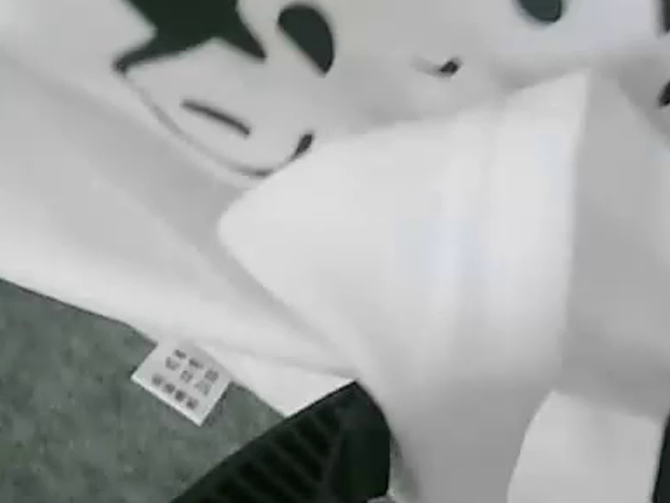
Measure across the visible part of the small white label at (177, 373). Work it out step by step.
True span ~ 2.1 cm
Opposite edges: (149, 353), (218, 401)
Span in pixels = sqrt((218 - 149)**2 + (401 - 353)**2) = 84 px
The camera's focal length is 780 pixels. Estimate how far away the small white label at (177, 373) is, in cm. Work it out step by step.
Depth = focal length * true span / span in pixels = 780 * 2.1 / 84 = 19.5 cm
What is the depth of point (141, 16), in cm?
14.7
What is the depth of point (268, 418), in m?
0.201
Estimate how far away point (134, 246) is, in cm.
15.4
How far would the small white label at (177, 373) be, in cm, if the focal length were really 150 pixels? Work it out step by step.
Depth = focal length * true span / span in pixels = 150 * 2.1 / 84 = 3.8 cm
